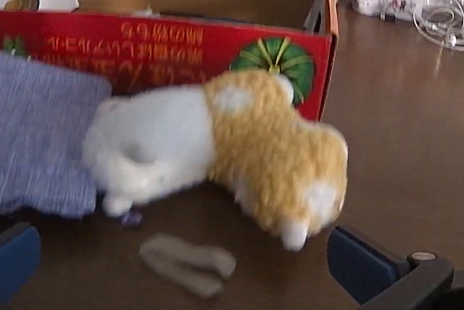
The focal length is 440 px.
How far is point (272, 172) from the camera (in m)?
0.196
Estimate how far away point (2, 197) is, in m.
0.203
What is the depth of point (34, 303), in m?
0.180
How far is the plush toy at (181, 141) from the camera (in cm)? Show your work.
Real size ≈ 13.0 cm
Edges: (89, 124), (347, 173)
Size in the image = √((347 - 89)² + (173 - 124)²) = 263 px
Depth = focal length × real size / size in the image = 440 × 13.0 / 263 = 21.7 cm
